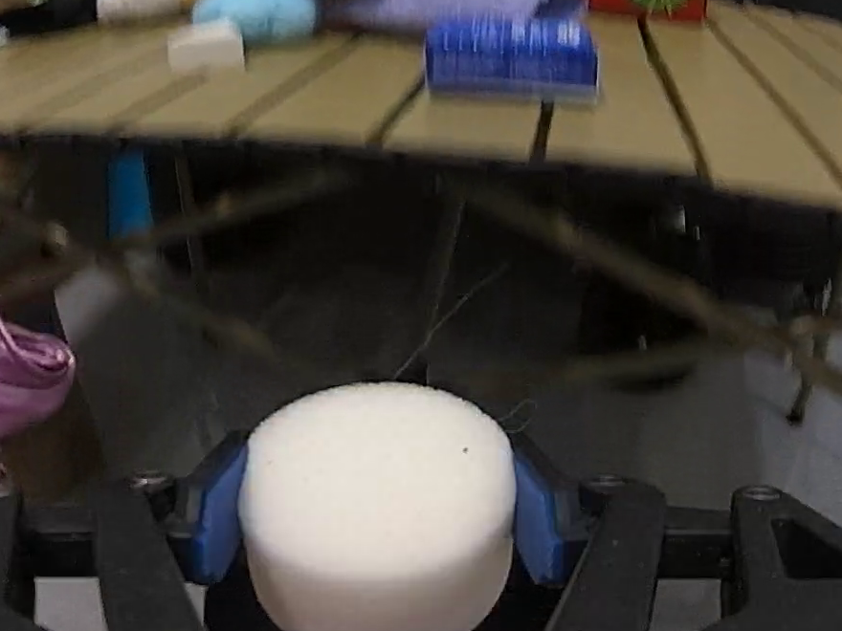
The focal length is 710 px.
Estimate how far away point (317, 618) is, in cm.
10.7
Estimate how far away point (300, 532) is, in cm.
10.9
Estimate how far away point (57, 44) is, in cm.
50.2
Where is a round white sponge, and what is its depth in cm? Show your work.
Position in the image: (379, 493)
Opposite edges: (240, 512), (512, 512)
Apparent span = 512 - 240 = 272 px
Real span ≈ 4.6 cm
Distance from the camera = focal length * real span / apparent span = 710 * 4.6 / 272 = 12.0 cm
